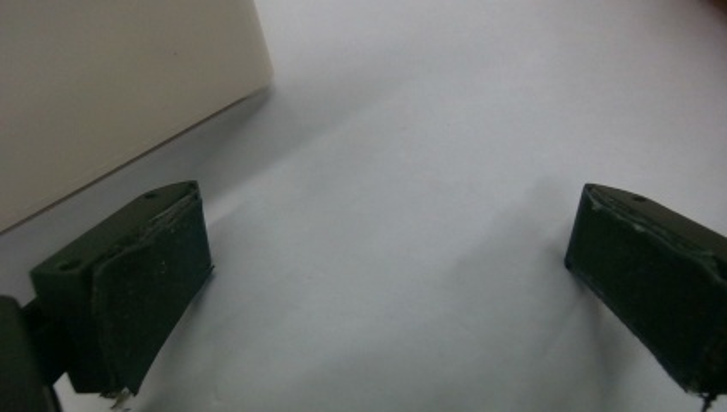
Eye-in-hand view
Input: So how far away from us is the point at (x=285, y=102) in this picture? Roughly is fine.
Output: 10cm
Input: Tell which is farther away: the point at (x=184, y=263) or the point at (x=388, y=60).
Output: the point at (x=388, y=60)
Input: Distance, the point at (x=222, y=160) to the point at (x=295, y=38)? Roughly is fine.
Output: 5cm
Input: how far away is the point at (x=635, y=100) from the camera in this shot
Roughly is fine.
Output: 11cm
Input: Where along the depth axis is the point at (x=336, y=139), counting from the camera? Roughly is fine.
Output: 10cm
